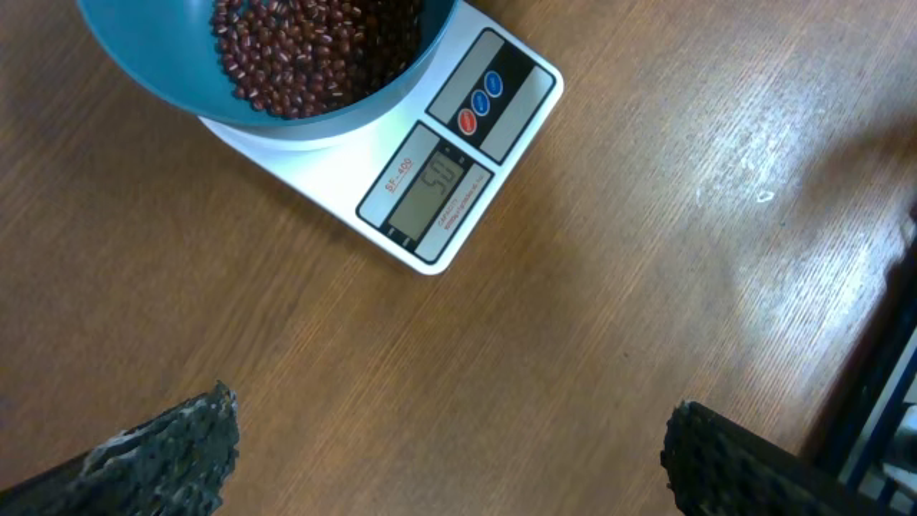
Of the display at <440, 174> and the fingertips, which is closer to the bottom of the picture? the fingertips
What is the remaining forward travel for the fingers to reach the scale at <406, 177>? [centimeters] roughly 19.6 cm
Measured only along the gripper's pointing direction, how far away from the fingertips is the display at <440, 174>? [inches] roughly 7.9 in
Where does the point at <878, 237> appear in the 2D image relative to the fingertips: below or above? above
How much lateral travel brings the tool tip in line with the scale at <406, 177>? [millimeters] left 31 mm
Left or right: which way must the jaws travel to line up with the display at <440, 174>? left
